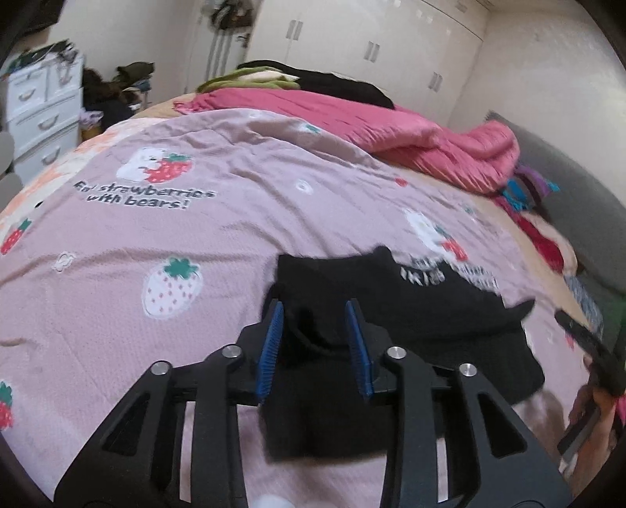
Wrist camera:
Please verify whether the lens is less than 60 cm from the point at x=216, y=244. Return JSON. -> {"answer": true}
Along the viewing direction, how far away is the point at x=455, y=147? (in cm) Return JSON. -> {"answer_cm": 96.5}
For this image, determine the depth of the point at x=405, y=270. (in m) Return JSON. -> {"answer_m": 0.340}
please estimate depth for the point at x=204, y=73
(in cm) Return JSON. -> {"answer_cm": 218.9}
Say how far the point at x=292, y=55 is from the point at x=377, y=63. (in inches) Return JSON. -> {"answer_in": 34.2}
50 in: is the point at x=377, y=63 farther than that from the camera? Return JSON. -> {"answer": true}
